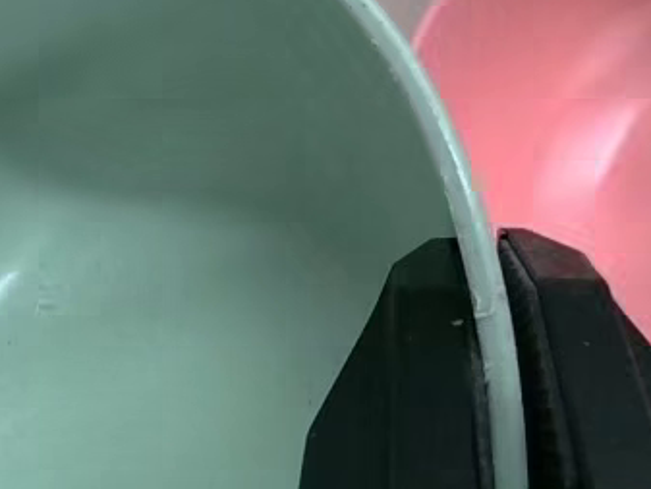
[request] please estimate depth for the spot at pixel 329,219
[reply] About 4.5 inches.
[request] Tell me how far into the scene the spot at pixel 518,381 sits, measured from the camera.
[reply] I'd say 2.6 inches.
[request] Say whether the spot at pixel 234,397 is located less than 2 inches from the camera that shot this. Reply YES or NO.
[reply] NO
